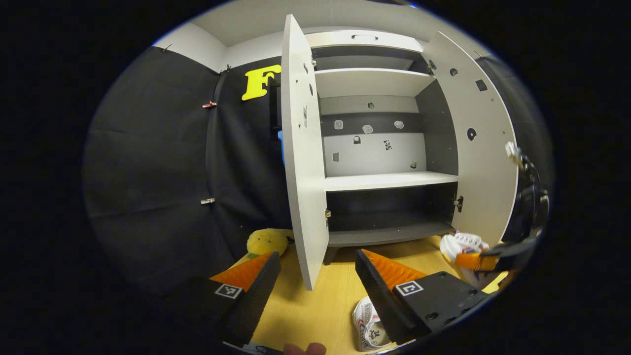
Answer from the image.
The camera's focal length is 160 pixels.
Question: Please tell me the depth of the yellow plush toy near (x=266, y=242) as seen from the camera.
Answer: 51.2 centimetres.

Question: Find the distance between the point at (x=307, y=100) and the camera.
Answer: 31.6 centimetres.

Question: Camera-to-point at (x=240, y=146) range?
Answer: 87.3 centimetres.

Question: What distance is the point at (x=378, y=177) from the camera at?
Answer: 55.1 centimetres.

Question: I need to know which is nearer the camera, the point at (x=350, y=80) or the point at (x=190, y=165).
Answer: The point at (x=350, y=80).

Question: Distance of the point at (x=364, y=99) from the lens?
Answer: 64.8 centimetres.

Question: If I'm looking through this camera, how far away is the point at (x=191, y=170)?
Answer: 71.3 centimetres.

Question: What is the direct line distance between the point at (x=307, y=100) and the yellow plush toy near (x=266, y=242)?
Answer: 52.9 centimetres.

